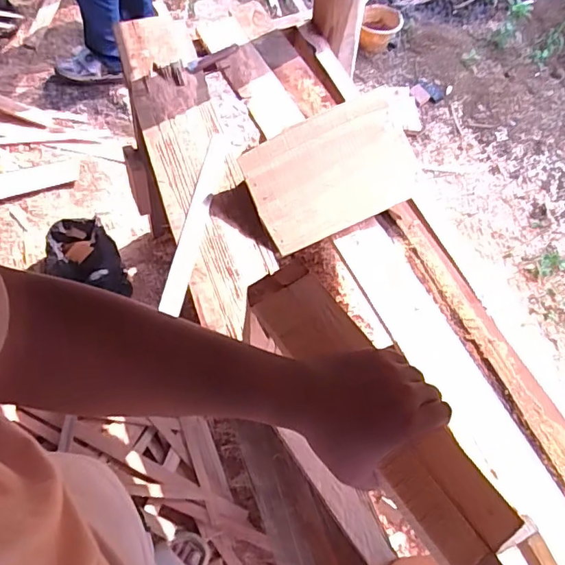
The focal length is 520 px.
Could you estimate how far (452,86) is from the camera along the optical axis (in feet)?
7.845

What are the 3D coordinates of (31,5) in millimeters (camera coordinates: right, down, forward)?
(-966, -1066, 1985)

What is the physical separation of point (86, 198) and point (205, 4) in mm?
991

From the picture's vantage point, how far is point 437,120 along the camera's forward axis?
93.57 inches

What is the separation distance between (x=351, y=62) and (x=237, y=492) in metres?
1.081

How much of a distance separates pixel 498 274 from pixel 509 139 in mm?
637

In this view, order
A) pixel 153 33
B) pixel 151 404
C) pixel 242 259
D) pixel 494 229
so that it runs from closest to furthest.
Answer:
pixel 151 404 → pixel 242 259 → pixel 153 33 → pixel 494 229

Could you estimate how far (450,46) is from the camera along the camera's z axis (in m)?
2.445

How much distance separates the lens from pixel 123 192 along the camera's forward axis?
5.932ft

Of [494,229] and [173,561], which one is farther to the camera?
[494,229]

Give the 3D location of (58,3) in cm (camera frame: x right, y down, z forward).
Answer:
(-82.8, -103.3, 191.0)

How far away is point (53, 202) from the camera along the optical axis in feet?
5.612

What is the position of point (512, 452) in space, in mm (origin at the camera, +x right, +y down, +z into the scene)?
(341, 252, 766)

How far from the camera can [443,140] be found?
2363mm

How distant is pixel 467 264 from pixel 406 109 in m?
0.766

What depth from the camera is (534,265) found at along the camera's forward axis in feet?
7.210

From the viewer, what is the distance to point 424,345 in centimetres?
82.4

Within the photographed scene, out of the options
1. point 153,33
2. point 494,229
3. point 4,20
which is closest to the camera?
point 153,33

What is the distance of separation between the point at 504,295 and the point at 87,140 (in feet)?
5.799

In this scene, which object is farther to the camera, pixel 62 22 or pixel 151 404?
pixel 62 22

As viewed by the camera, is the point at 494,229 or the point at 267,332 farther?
the point at 494,229

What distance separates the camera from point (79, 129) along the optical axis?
6.081ft

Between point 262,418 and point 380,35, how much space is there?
7.664ft
